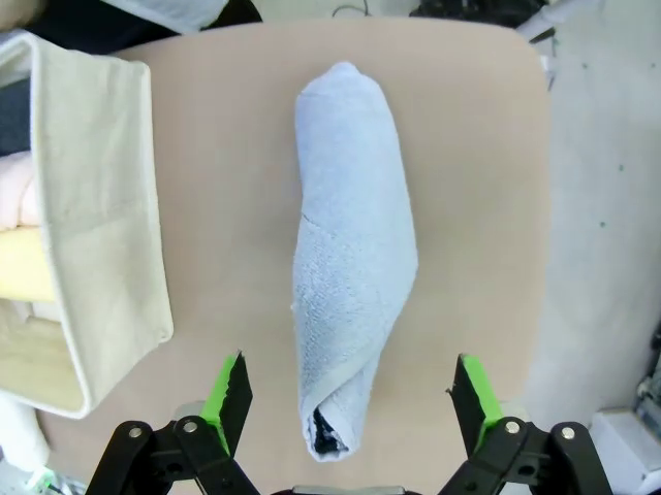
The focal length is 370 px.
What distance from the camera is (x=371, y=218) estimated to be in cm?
20.6

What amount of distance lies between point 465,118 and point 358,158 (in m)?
0.132

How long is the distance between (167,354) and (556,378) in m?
1.557

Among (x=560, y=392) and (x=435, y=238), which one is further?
(x=560, y=392)

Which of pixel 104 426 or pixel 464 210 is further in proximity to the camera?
pixel 104 426

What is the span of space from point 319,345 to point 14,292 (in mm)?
319

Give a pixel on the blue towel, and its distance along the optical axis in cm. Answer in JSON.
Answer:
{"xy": [351, 268], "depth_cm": 18.4}

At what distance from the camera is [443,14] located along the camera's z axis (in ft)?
2.932

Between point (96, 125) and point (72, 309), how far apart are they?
134mm

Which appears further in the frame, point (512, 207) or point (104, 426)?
point (104, 426)

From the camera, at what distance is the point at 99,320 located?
237 mm

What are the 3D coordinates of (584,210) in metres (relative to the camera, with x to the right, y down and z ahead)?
(0.948, -0.173, 1.185)

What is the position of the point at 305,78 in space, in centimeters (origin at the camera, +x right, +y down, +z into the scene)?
(-2.2, -15.0, 29.3)

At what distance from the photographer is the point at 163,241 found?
33.3 centimetres

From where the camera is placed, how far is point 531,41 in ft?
2.870

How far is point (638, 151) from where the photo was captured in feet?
3.651

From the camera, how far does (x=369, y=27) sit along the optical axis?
0.914ft

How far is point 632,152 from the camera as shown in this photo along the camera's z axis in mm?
1117
